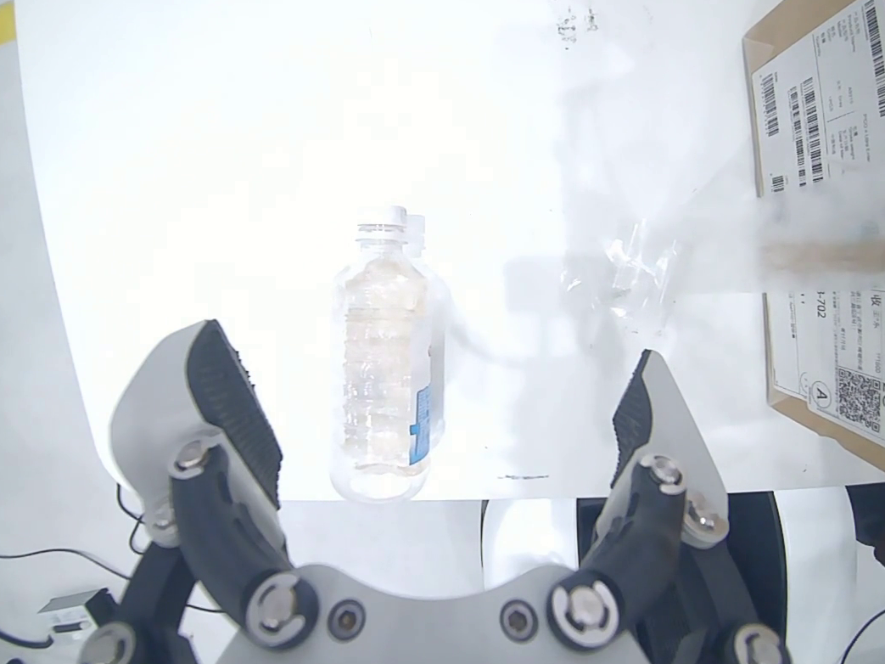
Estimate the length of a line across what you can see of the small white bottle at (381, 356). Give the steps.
True span: about 16.5 cm
Edge pixels: (380, 500), (384, 208)
Span in the image = sqrt((384 - 380)^2 + (500 - 208)^2) = 292 px
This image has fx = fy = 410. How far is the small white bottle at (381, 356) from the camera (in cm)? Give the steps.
Distance from the camera = focal length * true span / span in the image = 410 * 16.5 / 292 = 23.2 cm
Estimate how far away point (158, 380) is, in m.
0.09
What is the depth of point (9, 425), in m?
1.06
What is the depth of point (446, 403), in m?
0.30
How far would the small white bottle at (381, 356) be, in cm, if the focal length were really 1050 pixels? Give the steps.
Distance from the camera = focal length * true span / span in the image = 1050 * 16.5 / 292 = 59.3 cm
